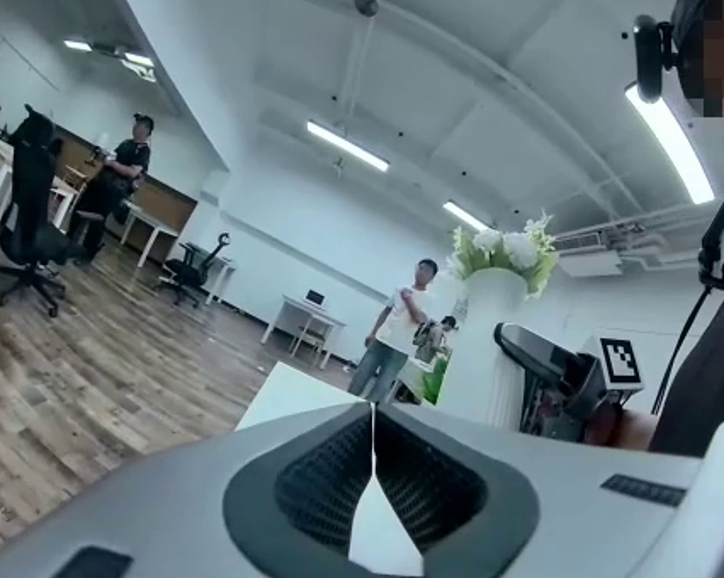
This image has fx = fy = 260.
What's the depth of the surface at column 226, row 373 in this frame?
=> Roughly 208.6 centimetres.
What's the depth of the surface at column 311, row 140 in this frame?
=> Roughly 399.0 centimetres.
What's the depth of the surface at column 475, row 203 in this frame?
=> Roughly 364.5 centimetres.
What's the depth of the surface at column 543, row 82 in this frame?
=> Roughly 168.5 centimetres.
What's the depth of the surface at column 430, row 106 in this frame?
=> Roughly 262.0 centimetres.
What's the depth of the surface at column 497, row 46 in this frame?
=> Roughly 162.1 centimetres.
